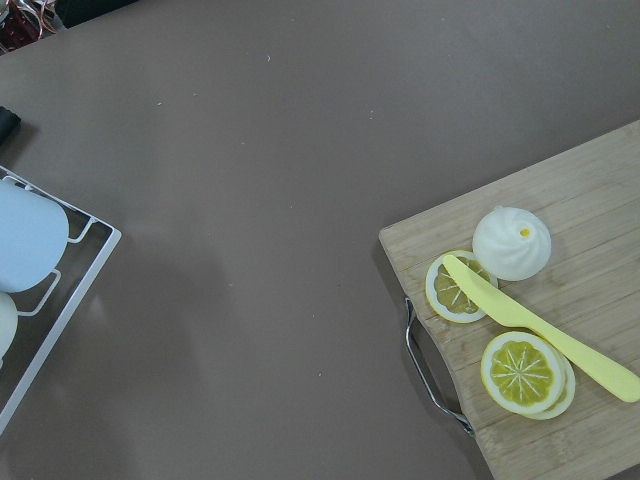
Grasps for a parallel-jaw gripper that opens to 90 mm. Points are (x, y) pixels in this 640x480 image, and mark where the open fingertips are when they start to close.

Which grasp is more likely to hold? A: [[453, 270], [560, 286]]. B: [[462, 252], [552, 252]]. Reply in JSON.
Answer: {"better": "B", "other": "slips"}

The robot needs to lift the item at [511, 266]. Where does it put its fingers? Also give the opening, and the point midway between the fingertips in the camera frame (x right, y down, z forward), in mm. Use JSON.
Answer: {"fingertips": [[471, 213], [544, 283]], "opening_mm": 80, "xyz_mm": [151, 4, 378]}

